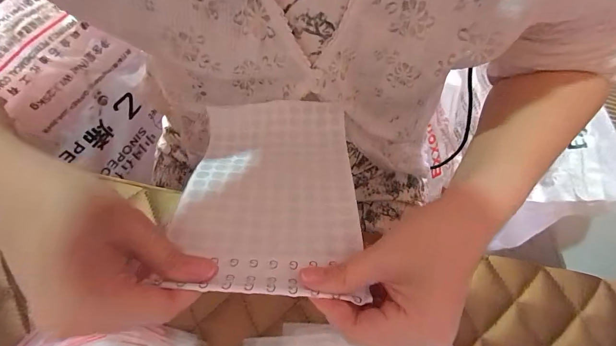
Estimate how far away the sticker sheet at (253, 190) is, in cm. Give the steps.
Endpoints: (168, 224), (359, 223)
True span ~ 14.3 cm
Span in the image = sqrt((359 - 168)**2 + (224 - 223)**2) = 191 px
Focal length ~ 320 px
Distance = focal length * true span / span in the image = 320 * 14.3 / 191 = 24.0 cm
